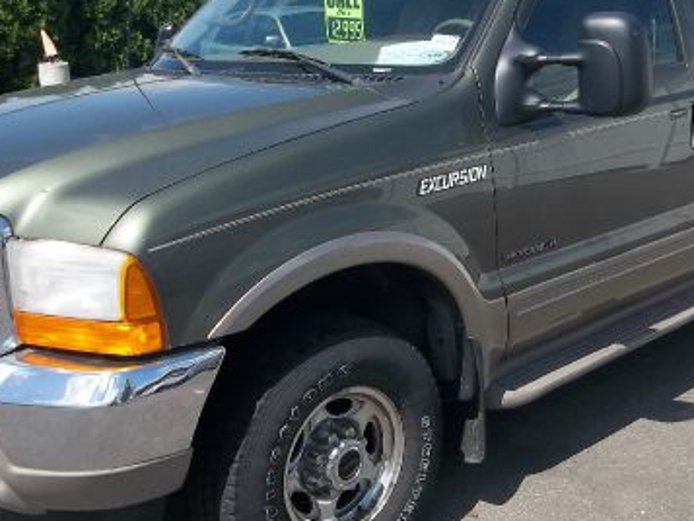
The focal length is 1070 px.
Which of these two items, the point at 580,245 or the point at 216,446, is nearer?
the point at 216,446

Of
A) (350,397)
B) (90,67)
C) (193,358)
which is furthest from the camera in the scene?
(90,67)

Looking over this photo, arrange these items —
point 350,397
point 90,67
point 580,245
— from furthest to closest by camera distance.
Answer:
point 90,67, point 580,245, point 350,397

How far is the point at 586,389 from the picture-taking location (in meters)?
4.75

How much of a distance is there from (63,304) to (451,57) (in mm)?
1507

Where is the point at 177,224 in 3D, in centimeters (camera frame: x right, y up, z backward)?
(-42, 9, -264)

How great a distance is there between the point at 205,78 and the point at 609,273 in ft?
5.30

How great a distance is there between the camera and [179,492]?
3153 millimetres

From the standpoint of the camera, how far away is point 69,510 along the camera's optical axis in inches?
106

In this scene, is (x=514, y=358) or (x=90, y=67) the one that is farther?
(x=90, y=67)

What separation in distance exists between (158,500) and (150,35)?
46.9 feet

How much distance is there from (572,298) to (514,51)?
92 cm

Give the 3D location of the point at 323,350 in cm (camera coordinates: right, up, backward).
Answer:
(-7, -25, -301)

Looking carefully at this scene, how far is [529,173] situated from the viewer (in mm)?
3490

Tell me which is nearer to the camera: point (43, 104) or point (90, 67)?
point (43, 104)

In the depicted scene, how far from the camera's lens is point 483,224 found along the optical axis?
3.37 m

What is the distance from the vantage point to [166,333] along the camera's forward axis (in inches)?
104

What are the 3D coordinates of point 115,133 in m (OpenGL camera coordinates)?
(-0.65, 0.36, -3.02)

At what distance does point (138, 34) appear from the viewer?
52.6 feet

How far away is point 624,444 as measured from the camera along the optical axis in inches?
165

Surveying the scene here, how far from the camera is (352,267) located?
10.1 ft

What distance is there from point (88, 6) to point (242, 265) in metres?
13.4

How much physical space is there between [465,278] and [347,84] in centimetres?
72
